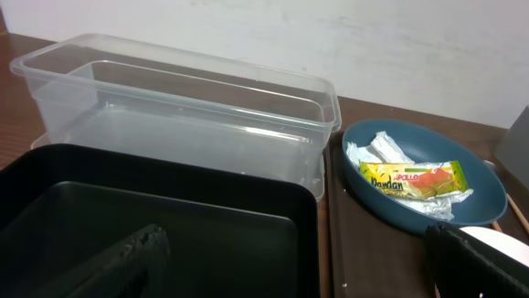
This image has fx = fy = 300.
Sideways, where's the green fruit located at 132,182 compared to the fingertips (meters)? I can't see the green fruit here.
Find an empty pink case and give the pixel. I don't see an empty pink case.
